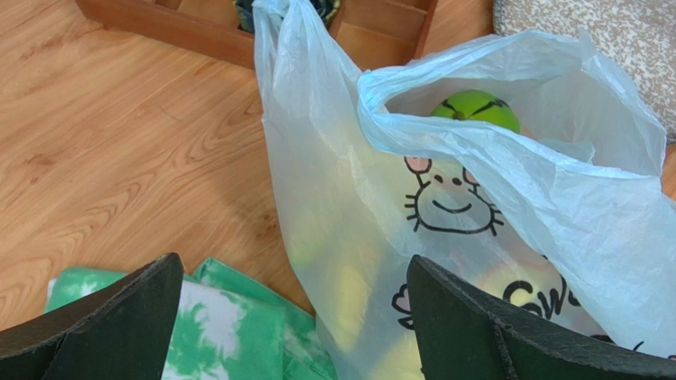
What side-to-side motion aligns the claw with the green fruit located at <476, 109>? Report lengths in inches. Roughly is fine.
right by 6 in
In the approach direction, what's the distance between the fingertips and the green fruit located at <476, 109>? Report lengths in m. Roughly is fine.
~0.21 m
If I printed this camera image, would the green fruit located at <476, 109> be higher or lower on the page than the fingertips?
higher
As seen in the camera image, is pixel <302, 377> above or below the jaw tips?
below
